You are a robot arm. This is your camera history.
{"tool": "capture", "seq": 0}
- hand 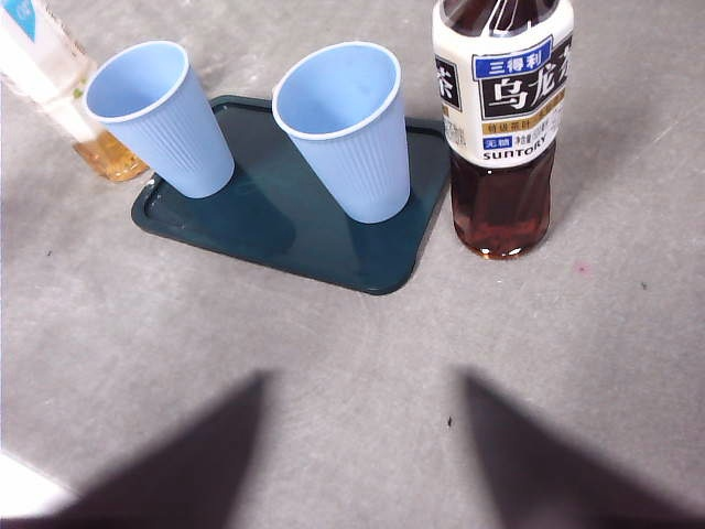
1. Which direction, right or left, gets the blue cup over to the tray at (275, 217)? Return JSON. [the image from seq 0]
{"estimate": "right"}
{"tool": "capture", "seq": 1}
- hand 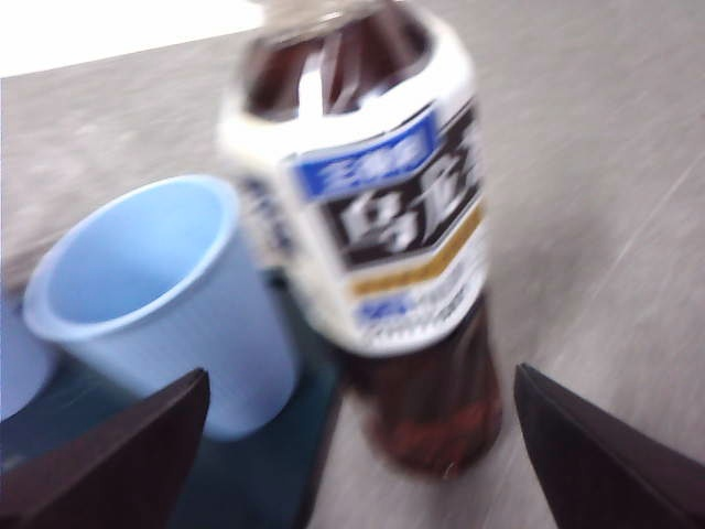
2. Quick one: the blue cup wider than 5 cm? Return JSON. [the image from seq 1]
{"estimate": true}
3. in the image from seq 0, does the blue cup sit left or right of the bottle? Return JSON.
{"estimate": "left"}
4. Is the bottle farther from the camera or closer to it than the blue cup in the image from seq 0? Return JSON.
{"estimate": "closer"}
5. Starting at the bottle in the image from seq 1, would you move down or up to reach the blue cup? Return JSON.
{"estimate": "down"}
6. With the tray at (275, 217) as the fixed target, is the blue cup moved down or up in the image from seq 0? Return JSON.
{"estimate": "down"}
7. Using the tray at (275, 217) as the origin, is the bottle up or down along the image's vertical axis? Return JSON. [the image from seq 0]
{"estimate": "up"}
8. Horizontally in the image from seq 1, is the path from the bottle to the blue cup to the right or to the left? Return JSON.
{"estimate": "left"}
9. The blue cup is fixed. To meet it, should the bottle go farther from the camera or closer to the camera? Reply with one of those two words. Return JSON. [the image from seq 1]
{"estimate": "farther"}
